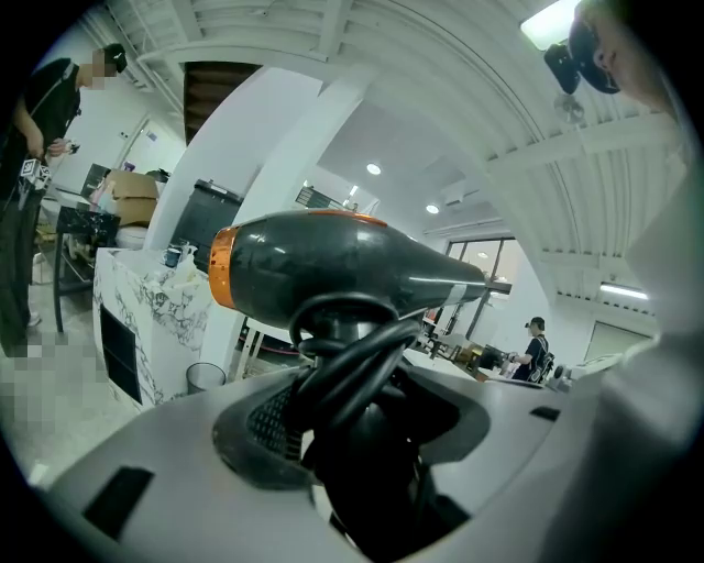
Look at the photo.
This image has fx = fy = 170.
Operator: Give me the direct distance from the surface at (x=240, y=238) to the surface at (x=298, y=159). Tell me briefly.
Robot: Approximately 1.056 m.
Operator: At what distance from the camera does the surface at (x=374, y=290) appear? Answer in a sentence.
Robot: I'd say 0.097 m.
Operator: The surface at (x=240, y=238) — depth? Tell me briefly.
Robot: Maybe 0.089 m.
Operator: What's the distance from my viewpoint to the surface at (x=235, y=328)? Answer in a sentence.
Robot: That's 0.899 m.
Operator: For this photo, is the surface at (x=282, y=262) or the surface at (x=429, y=223) closer to the camera? Tell me briefly.
Robot: the surface at (x=282, y=262)
